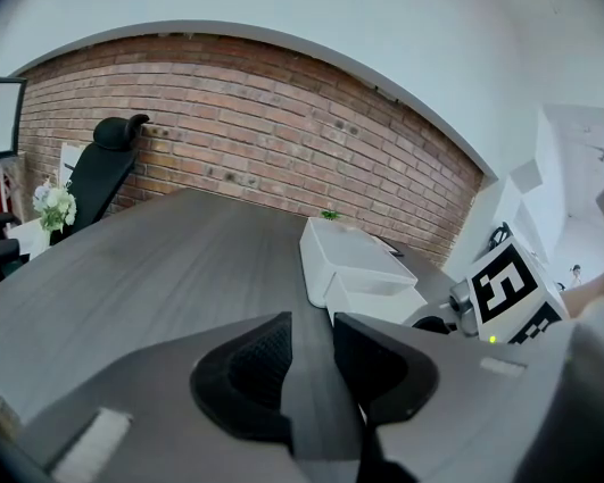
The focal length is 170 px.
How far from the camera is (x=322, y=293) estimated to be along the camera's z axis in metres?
0.27

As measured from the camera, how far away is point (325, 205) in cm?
78.0

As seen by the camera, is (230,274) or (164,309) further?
(230,274)

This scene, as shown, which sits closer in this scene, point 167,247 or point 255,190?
point 167,247

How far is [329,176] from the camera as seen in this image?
0.72m

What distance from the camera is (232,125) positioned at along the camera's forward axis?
589 mm

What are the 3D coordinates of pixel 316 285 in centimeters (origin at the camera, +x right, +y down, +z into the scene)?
(2.3, 7.2, 27.3)

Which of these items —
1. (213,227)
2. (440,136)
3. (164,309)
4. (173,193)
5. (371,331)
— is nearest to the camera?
(371,331)

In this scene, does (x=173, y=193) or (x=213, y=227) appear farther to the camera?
(x=173, y=193)

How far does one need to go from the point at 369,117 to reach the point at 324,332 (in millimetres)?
833

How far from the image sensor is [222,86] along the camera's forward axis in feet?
1.68

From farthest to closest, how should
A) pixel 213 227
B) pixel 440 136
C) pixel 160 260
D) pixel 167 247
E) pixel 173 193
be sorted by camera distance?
pixel 440 136
pixel 173 193
pixel 213 227
pixel 167 247
pixel 160 260

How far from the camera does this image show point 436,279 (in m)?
0.55

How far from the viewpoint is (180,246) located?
0.31 m

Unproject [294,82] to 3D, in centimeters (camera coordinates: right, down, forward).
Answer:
(-4.3, -64.3, 53.5)

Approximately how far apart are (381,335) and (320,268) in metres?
0.21

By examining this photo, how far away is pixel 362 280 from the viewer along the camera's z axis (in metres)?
0.27

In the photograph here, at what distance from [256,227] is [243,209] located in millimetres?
165

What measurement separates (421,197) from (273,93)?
0.91m

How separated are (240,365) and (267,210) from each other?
67.8 cm

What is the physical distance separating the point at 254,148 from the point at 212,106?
0.26 meters

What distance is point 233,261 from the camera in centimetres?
32.7

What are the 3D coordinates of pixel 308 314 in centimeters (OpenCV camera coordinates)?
(1.0, 11.5, 26.0)
